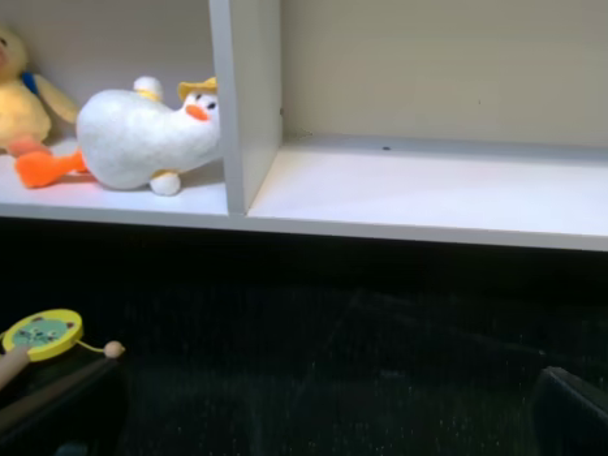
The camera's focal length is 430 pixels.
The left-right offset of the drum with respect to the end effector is 8.4 in left.
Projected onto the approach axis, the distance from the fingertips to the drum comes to 5.8 in.
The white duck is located 10.7 in from the end effector's fingertips.
